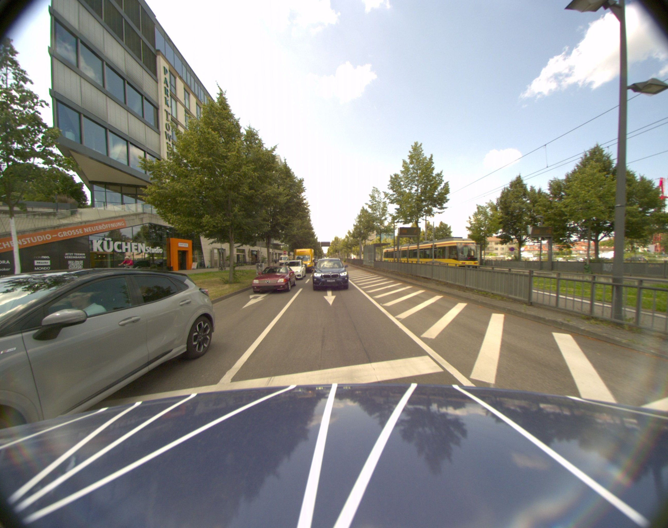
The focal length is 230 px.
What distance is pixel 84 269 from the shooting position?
18.7 metres

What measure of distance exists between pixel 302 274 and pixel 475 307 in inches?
515

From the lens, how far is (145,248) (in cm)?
2447

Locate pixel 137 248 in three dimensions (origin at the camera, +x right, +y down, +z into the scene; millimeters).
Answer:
(-19855, -1837, 23583)

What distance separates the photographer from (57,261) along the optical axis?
1690cm

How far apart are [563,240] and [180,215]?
39.7 m

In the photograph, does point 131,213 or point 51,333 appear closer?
point 51,333

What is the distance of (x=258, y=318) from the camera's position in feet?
22.7

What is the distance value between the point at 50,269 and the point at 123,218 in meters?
7.27

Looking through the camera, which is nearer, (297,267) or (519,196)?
(297,267)

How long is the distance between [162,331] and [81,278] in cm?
2344

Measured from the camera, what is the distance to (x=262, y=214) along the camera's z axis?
58.4 feet

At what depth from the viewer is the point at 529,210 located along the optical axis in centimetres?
3234

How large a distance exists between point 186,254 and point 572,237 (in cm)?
4820

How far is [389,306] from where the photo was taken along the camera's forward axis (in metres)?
7.99

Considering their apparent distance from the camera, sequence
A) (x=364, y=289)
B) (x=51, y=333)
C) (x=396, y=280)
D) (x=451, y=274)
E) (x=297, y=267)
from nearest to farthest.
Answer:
(x=51, y=333)
(x=451, y=274)
(x=364, y=289)
(x=396, y=280)
(x=297, y=267)

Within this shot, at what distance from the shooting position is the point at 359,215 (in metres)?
34.2

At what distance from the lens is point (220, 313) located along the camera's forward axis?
26.1 feet

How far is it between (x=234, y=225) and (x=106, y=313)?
12.4 metres

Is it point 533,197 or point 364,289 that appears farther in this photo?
point 533,197

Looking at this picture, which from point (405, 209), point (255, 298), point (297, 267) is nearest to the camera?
point (255, 298)

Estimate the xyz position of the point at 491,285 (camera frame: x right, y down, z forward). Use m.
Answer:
(5.11, 0.61, 7.69)

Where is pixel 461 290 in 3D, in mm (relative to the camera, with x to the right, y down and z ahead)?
(5110, 960, 9462)
